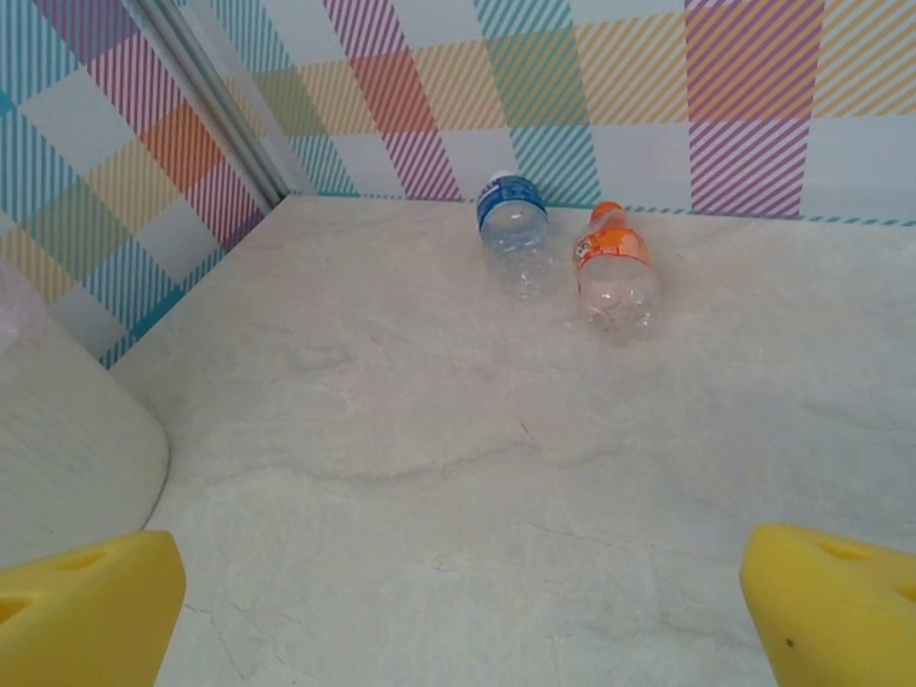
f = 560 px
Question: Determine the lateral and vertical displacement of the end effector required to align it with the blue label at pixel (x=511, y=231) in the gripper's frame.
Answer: 5.1 cm right, then 5.9 cm down

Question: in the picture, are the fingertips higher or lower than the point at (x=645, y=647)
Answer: Higher

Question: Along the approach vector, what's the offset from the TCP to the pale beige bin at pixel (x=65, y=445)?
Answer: Approximately 26.5 cm

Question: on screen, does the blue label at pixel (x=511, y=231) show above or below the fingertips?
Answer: Above

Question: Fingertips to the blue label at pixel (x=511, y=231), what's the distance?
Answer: Approximately 43.8 cm

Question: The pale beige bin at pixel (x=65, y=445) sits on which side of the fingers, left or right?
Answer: Left

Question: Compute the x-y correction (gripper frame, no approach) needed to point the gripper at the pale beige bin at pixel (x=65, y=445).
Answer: 28.6 cm left, then 17.4 cm down

